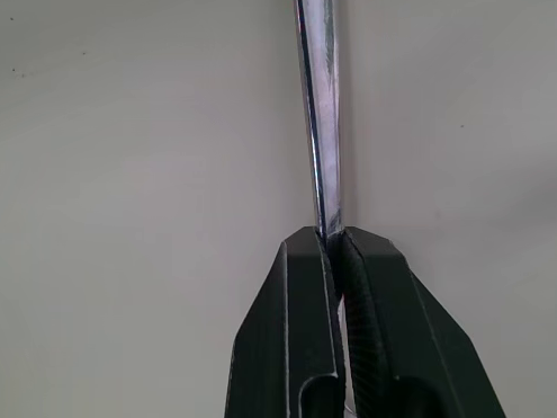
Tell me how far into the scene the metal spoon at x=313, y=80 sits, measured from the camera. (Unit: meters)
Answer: approx. 0.094 m
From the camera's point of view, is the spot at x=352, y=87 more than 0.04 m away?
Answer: yep
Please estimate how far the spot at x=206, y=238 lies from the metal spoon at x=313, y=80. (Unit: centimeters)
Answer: approx. 4.2 cm
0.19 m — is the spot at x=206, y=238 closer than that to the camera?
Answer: yep
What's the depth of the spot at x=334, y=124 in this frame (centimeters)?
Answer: approx. 9.6 cm
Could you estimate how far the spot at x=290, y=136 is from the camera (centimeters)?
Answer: approx. 9.7 cm
